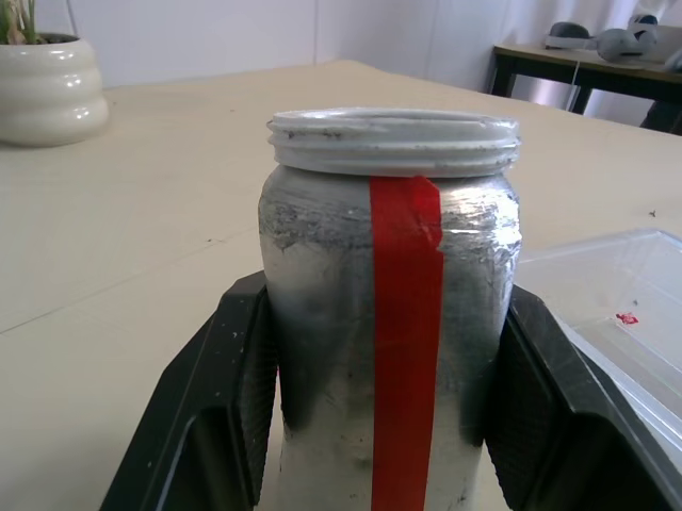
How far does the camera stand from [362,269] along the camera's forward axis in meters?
0.06

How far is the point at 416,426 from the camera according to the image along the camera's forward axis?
7.0 centimetres

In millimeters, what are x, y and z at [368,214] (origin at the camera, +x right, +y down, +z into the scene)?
(4, -6, 61)

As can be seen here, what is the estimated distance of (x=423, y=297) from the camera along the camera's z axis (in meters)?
0.06

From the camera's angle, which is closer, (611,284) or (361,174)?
(361,174)

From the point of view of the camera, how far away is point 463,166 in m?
0.06

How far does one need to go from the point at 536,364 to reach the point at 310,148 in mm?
47

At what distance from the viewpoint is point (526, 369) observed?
0.211ft

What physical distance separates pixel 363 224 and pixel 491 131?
0.03m

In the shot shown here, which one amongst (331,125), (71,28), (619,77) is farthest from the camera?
(619,77)

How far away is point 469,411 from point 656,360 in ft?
0.50

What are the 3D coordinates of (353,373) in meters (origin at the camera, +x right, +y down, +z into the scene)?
(0.002, 0.018, 0.067)

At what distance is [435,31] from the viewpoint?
34.70 inches

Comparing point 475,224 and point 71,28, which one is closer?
point 475,224

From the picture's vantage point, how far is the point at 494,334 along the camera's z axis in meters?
0.07

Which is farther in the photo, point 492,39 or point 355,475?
point 492,39

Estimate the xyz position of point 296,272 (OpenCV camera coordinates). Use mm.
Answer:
(-7, 2, 66)

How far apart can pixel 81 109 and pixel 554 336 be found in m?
0.41

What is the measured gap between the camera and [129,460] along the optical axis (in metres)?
0.06

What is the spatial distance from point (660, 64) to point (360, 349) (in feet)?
4.46

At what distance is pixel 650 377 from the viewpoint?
165mm

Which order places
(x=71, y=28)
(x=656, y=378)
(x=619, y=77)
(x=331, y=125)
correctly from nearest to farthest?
(x=331, y=125) < (x=656, y=378) < (x=71, y=28) < (x=619, y=77)

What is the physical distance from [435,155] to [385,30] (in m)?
0.87
